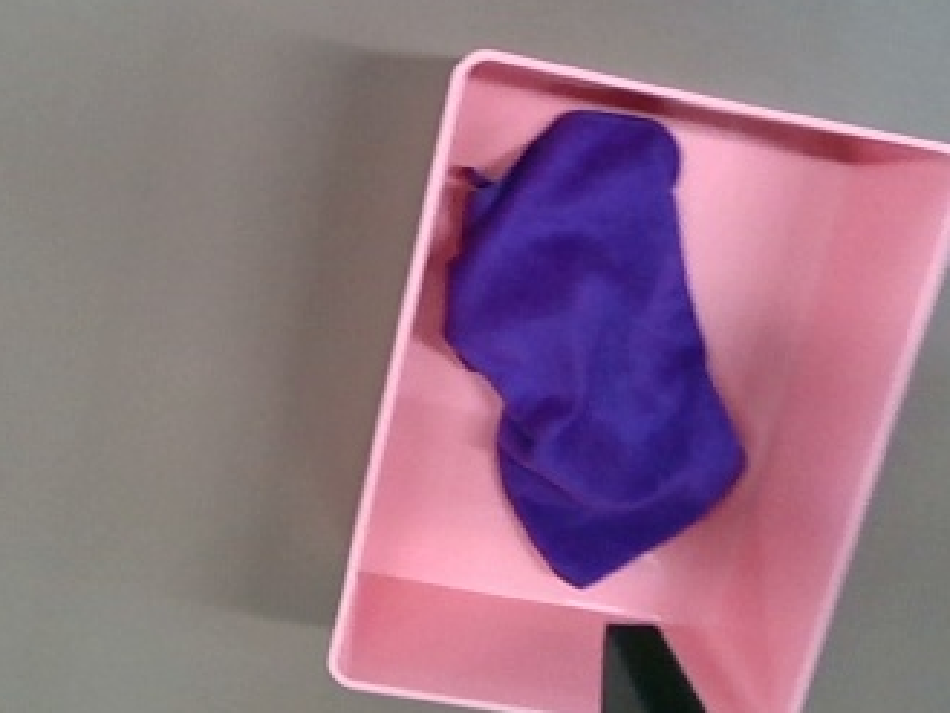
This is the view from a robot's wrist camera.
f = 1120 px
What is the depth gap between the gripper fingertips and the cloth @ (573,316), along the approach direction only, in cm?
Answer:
42.5 centimetres
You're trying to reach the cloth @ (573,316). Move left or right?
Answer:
Right
